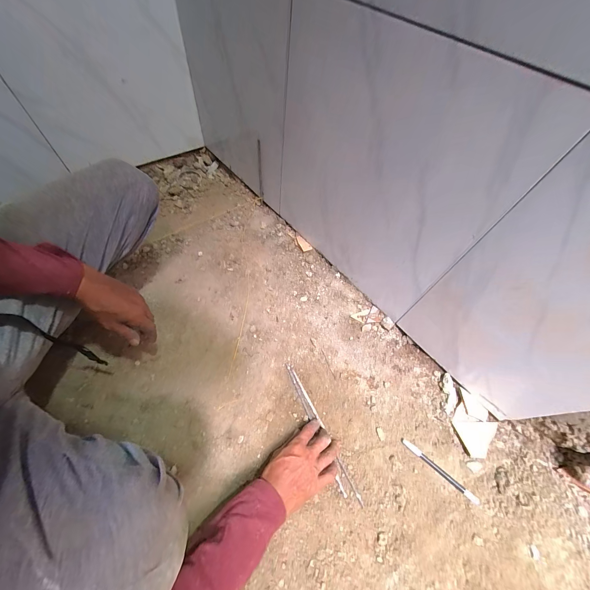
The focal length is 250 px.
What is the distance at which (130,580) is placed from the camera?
0.566 ft

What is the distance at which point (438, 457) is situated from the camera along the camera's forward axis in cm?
50.7

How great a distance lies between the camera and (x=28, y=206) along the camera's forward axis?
371 millimetres

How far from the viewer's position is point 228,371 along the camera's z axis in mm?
566

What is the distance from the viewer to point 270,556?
419mm

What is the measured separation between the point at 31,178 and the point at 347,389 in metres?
1.100

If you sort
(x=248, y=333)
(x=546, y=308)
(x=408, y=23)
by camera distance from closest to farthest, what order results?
(x=408, y=23)
(x=546, y=308)
(x=248, y=333)

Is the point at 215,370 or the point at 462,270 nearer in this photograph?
the point at 462,270

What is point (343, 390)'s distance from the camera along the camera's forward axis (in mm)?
567

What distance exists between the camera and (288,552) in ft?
1.386

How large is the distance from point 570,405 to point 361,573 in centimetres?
44.7

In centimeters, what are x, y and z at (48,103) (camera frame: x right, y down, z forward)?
(-69.5, -53.9, 70.5)

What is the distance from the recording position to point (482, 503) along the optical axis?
0.462 m

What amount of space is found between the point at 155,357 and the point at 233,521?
0.376 metres

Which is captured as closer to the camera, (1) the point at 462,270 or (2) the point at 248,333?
(1) the point at 462,270

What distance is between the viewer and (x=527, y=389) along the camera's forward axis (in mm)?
477

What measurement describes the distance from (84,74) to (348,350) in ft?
3.492

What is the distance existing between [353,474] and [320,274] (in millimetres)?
495

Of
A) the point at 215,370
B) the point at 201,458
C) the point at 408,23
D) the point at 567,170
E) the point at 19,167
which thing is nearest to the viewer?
the point at 567,170

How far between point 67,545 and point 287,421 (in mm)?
391

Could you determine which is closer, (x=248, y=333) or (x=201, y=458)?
(x=201, y=458)

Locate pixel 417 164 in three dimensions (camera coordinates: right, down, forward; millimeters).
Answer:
(275, -293, 562)

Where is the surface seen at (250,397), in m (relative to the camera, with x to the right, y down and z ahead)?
(-0.096, 0.222, 0.540)
